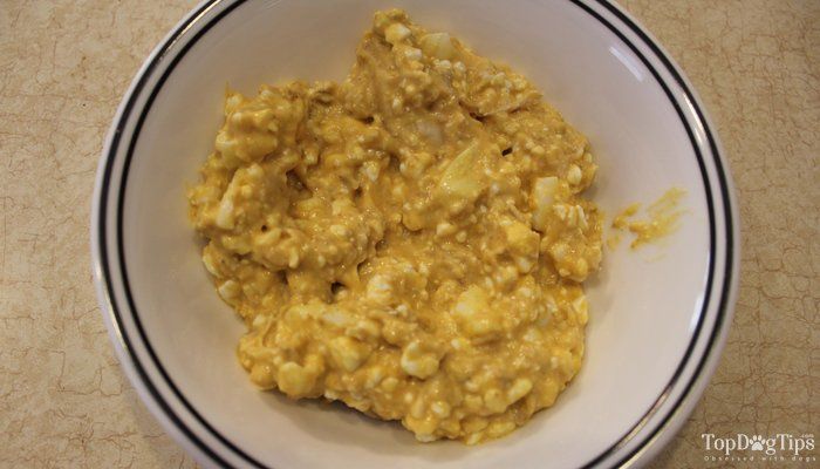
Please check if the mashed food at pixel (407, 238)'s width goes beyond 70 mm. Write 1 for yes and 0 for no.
1

